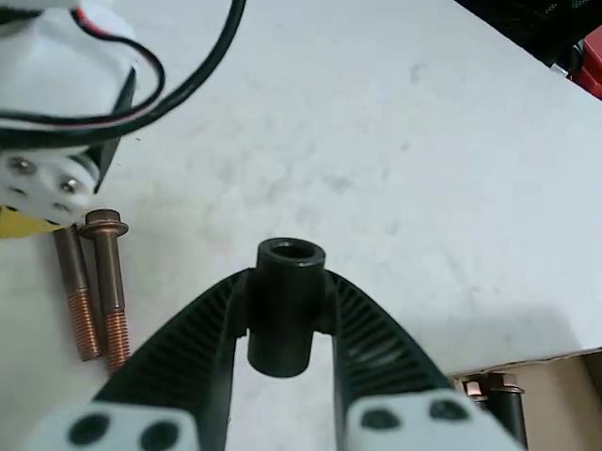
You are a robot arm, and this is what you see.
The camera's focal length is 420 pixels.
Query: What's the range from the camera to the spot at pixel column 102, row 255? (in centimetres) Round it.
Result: 20
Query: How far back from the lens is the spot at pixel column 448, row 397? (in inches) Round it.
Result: 3
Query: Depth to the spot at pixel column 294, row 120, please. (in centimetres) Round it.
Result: 29
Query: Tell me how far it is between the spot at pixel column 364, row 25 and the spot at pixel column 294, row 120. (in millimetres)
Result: 136
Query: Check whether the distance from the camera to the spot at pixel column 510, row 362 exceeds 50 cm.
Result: No.
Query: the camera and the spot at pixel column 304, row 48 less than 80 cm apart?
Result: Yes.
